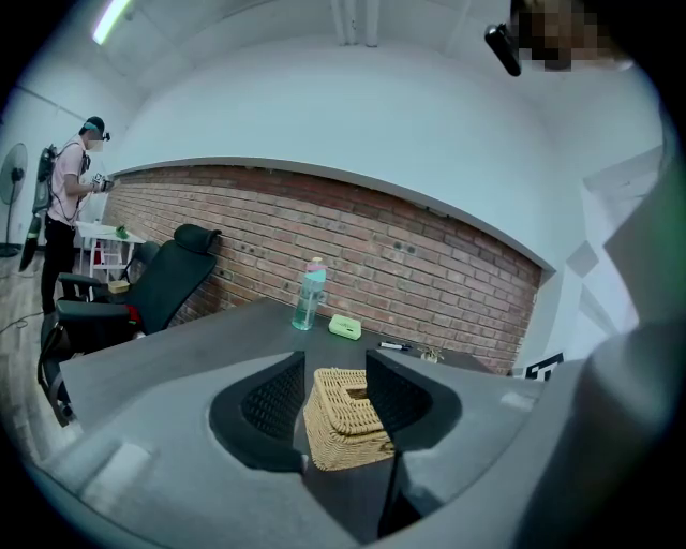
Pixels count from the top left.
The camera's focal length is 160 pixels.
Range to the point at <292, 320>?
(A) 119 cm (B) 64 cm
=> B
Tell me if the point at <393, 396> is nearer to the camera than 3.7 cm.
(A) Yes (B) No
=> B
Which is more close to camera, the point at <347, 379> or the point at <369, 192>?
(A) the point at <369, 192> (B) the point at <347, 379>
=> B
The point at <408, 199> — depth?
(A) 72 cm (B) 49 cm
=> A
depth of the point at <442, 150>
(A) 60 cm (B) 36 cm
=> A
